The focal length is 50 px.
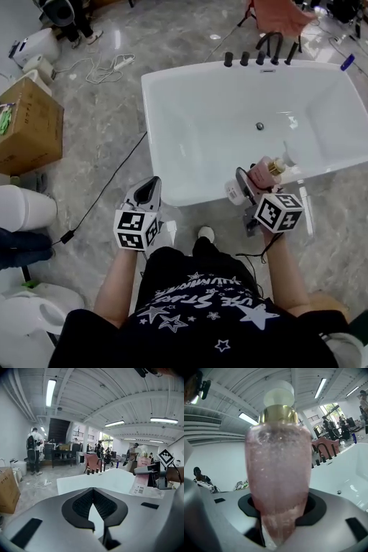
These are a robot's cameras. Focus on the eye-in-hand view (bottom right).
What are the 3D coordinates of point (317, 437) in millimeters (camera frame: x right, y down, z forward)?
(2576, -1393, 2646)

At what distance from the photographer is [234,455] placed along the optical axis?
2.31 metres

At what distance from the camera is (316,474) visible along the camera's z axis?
638mm

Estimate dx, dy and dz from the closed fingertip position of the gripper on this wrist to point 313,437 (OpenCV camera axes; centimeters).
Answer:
(222.8, -141.1, 259.2)

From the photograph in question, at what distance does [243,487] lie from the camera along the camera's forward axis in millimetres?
1379

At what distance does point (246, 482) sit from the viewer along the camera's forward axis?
1.72 m

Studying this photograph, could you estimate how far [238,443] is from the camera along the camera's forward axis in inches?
106.73

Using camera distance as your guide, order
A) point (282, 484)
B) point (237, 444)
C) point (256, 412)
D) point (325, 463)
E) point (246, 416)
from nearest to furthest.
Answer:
1. point (282, 484)
2. point (325, 463)
3. point (246, 416)
4. point (256, 412)
5. point (237, 444)

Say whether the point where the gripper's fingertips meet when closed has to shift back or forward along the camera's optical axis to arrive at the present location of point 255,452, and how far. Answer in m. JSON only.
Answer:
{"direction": "back", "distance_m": 0.048}

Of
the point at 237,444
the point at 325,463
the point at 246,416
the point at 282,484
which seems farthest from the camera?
the point at 237,444

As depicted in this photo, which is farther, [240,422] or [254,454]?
[240,422]

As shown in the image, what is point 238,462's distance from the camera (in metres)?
2.34

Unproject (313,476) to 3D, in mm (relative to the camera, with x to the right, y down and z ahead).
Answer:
(536, 237, 657)

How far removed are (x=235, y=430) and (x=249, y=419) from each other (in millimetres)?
1094

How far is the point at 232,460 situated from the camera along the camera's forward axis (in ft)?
7.01

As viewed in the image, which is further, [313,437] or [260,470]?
[313,437]

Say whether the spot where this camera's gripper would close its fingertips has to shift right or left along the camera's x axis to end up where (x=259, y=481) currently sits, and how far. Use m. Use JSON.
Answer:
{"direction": "left", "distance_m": 0.026}

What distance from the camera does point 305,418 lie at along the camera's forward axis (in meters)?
2.49

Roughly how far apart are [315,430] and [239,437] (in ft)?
14.46

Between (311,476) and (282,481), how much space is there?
823 mm

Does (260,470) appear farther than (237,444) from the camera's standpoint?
No

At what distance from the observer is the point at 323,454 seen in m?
1.21

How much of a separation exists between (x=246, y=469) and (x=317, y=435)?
4.57m

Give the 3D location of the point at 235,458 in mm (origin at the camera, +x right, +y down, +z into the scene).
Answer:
(-1885, -51, 2299)

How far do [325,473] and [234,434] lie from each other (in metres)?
3.25

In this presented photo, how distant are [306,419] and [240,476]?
15.153ft

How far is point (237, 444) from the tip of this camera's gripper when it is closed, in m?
3.40
